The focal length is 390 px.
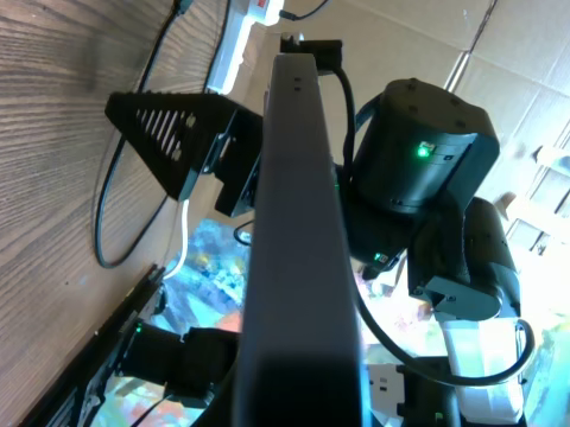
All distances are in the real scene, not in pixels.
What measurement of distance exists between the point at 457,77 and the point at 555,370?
0.95m

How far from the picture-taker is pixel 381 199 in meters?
0.24

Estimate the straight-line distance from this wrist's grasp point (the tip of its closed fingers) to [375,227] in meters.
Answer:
0.17

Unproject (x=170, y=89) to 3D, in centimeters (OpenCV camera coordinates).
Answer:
(-11.4, -12.4, 38.8)

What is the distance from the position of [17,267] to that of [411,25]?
0.89 meters

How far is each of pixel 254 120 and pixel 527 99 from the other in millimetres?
914

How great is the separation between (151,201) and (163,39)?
205 millimetres

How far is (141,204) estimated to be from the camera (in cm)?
43.7

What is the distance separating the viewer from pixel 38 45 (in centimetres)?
18.7

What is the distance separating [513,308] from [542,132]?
0.86 metres

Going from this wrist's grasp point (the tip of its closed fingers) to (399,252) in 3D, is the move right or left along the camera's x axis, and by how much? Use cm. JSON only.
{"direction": "right", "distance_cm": 7.3}

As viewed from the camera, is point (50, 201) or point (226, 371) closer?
point (50, 201)

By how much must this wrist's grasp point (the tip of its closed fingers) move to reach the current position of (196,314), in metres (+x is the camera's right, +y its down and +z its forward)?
(-0.264, 0.269, 1.060)

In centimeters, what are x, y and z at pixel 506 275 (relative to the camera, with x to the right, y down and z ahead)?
(14.1, 4.0, 24.0)

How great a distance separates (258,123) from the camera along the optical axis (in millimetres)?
231

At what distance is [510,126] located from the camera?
91.5 cm

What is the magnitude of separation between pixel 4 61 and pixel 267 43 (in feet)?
2.56

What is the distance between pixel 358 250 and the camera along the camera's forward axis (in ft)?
0.85

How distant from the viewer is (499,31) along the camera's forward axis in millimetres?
847

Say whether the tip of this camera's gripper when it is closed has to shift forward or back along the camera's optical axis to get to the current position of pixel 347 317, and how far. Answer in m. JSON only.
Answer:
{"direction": "back", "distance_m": 0.044}

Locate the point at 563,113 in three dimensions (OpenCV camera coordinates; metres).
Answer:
(0.666, -0.240, 0.896)

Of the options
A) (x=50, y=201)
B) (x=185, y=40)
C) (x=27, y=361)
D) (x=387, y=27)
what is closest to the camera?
(x=50, y=201)

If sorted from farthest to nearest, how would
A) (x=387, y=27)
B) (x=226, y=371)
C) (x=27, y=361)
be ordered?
1. (x=387, y=27)
2. (x=226, y=371)
3. (x=27, y=361)

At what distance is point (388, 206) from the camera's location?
9.50 inches

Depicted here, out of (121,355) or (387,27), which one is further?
(387,27)

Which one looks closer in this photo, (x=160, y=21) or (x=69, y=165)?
(x=69, y=165)

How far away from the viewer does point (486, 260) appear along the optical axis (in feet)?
0.78
